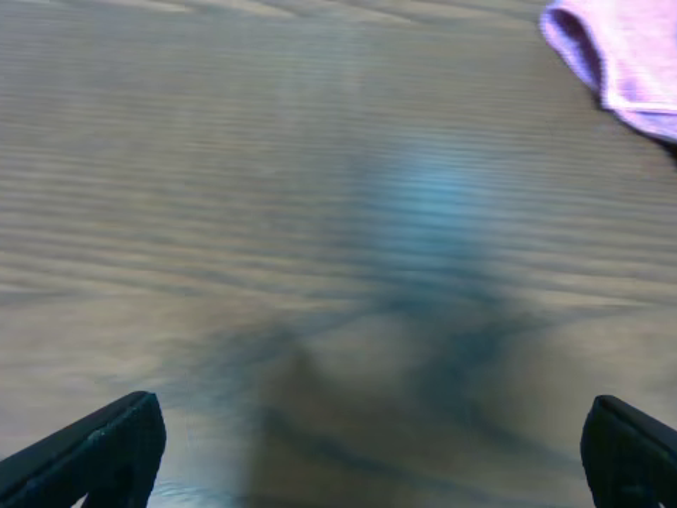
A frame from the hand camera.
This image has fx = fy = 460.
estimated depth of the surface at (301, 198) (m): 0.221
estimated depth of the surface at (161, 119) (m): 0.242
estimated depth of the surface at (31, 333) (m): 0.194
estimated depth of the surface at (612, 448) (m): 0.081
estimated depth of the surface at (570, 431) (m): 0.173
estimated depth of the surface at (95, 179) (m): 0.226
